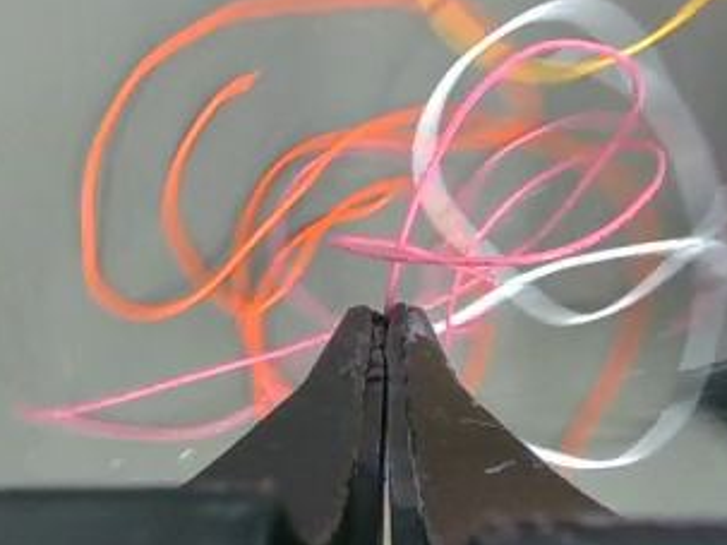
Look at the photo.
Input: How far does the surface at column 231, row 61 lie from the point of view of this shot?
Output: Approximately 29.3 cm
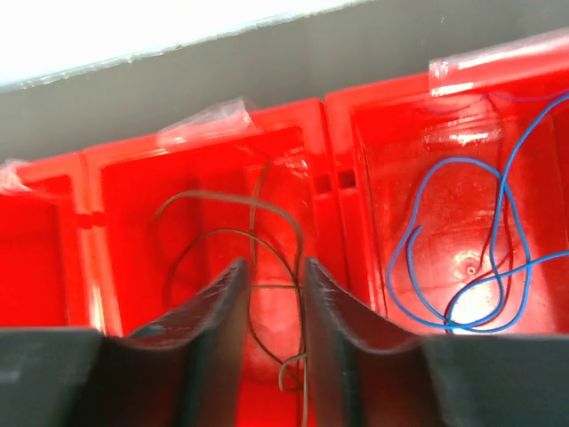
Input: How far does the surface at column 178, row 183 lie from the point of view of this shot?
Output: Approximately 22.3 cm
